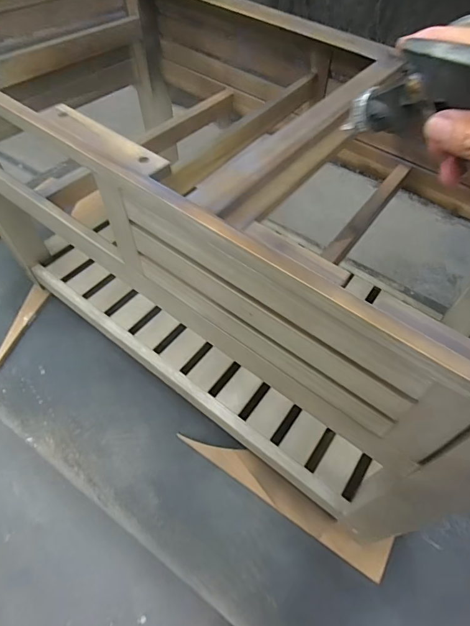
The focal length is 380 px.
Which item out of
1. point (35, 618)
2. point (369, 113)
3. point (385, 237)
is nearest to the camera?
point (369, 113)

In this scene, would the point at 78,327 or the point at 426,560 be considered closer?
the point at 426,560

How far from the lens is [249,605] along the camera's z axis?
0.883 m

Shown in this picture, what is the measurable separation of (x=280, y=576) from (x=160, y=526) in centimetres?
29.2

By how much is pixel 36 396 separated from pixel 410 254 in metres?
1.687

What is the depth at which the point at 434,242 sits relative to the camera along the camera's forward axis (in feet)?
5.753

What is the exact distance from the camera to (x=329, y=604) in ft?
2.801

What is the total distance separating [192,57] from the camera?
39.40 inches

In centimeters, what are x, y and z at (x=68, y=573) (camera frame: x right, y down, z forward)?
(-46.3, 72.8, 125.6)

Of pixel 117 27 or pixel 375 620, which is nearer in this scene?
pixel 375 620

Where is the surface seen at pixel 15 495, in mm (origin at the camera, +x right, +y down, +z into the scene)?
(-675, 550, 1360)

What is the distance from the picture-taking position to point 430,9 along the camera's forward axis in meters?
1.359

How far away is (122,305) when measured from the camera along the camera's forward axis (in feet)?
3.620

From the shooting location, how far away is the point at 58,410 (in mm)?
1090

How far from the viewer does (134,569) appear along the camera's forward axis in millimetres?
1266

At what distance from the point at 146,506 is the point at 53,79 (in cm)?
110.8

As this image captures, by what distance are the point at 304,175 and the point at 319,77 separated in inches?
18.22

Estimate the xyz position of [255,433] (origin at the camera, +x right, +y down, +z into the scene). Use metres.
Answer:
(0.059, 0.269, 0.936)

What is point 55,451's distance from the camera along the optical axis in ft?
3.428

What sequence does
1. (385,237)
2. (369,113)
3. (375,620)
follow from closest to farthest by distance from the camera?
1. (369,113)
2. (375,620)
3. (385,237)

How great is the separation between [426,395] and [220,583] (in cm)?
75.9

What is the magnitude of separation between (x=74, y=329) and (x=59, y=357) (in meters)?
0.086

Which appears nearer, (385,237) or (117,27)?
(117,27)
